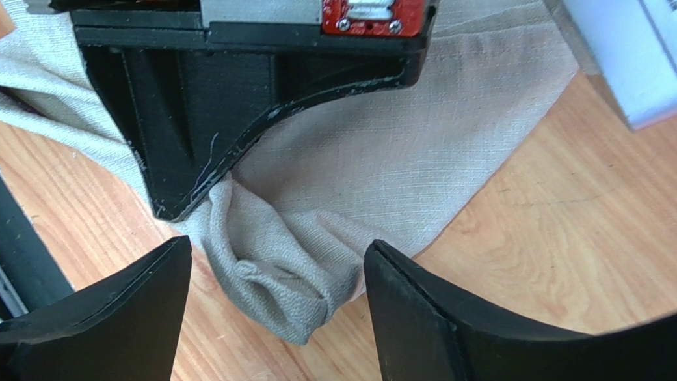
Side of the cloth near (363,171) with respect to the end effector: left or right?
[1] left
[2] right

2

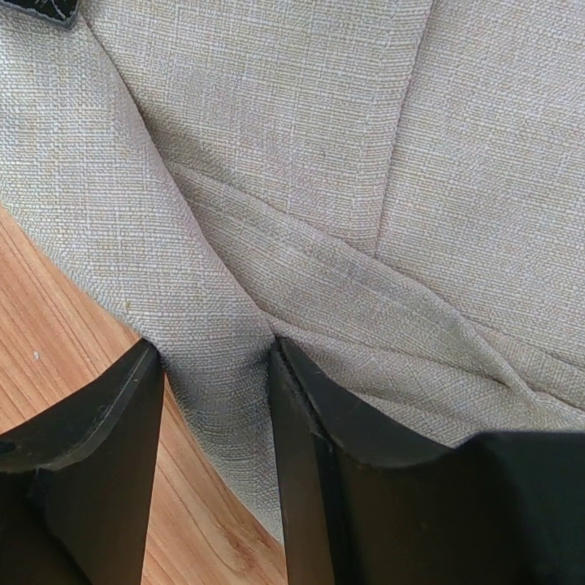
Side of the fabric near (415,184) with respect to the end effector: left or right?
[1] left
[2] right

2

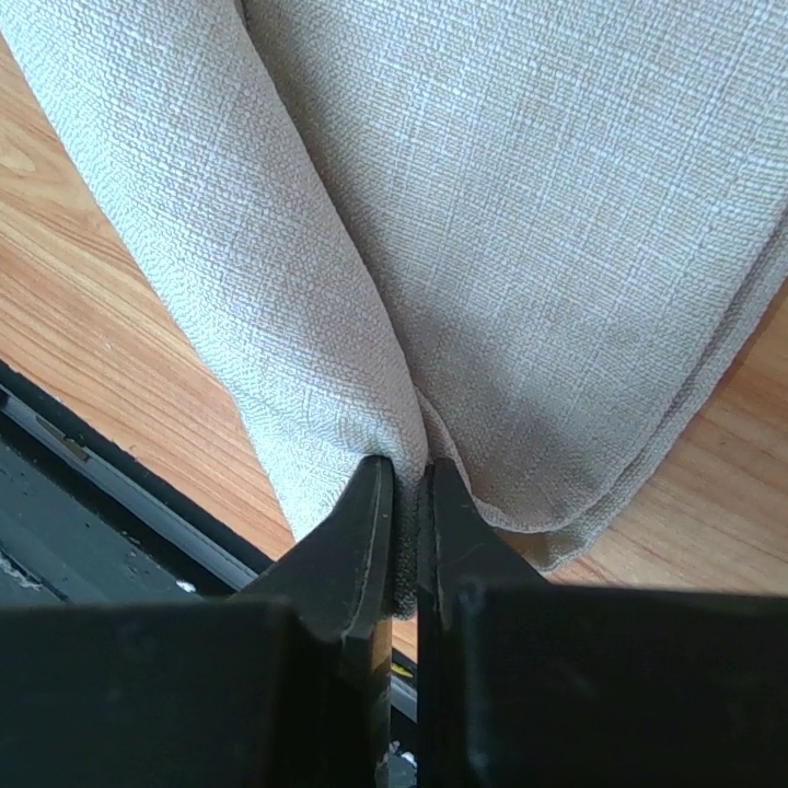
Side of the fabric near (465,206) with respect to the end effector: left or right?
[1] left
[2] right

2

